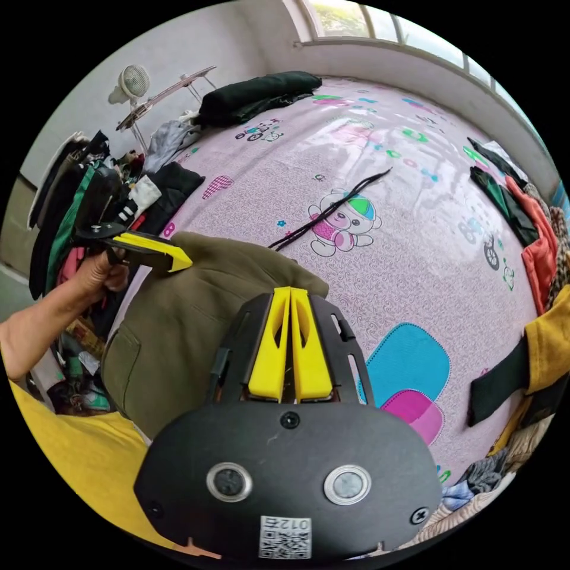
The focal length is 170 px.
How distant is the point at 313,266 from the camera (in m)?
0.275

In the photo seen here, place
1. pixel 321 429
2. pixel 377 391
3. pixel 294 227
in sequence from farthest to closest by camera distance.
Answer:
pixel 294 227 → pixel 377 391 → pixel 321 429

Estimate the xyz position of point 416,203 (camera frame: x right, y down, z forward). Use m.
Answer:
(0.281, -0.184, 0.262)

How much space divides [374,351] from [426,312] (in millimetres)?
112

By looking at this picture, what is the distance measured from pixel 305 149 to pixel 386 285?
422 millimetres

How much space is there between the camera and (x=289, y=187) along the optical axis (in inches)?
13.24

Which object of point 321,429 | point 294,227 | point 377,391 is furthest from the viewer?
point 294,227

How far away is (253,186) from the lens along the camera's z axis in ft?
1.177

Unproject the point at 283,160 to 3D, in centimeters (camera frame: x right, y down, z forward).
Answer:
(-0.7, -34.7, 36.9)

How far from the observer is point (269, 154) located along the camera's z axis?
392 mm

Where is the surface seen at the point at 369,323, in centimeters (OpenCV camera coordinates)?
(12.7, 5.2, 23.2)

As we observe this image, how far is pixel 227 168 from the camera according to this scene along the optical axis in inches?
16.52

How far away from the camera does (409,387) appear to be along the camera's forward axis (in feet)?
0.624

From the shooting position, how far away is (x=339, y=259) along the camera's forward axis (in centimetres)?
26.8

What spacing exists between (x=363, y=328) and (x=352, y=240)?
15.2 cm

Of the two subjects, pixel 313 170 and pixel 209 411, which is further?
pixel 313 170

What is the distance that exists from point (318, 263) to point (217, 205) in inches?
11.84

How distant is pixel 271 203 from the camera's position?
333 mm

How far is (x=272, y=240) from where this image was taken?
30.1 cm

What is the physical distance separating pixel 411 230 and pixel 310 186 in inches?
9.08

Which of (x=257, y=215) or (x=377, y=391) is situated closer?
(x=377, y=391)

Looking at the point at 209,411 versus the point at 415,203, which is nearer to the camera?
the point at 209,411

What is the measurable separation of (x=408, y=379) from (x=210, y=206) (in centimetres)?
55.3
